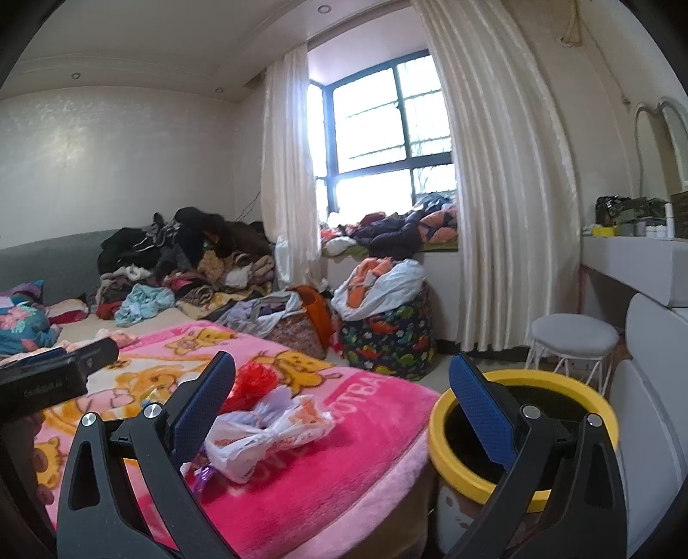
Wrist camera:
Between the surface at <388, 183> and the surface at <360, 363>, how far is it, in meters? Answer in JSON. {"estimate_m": 1.742}
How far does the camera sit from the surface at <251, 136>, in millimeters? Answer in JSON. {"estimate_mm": 2428}
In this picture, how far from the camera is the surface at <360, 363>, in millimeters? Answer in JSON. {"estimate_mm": 1388}
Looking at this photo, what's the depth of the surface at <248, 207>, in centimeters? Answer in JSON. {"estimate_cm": 227.0}
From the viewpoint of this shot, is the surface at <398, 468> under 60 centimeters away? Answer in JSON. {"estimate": true}
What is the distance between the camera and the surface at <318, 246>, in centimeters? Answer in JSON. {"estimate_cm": 194.2}
